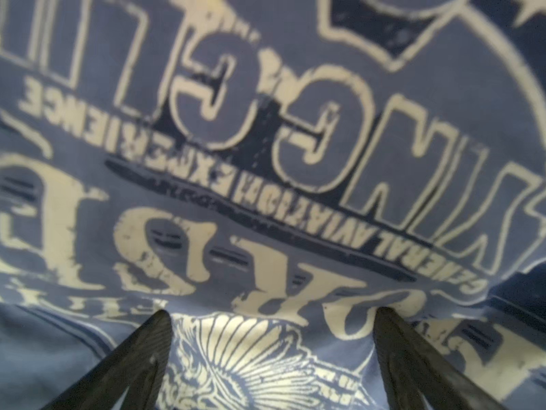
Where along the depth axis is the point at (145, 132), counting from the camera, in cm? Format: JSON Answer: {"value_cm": 5.9}
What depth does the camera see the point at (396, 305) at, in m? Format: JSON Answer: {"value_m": 0.090}
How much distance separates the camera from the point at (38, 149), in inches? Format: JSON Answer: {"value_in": 2.5}
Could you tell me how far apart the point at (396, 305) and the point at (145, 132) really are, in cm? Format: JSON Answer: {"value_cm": 10.2}
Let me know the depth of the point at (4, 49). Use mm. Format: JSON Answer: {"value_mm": 50}
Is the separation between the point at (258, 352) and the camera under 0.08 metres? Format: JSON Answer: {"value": false}
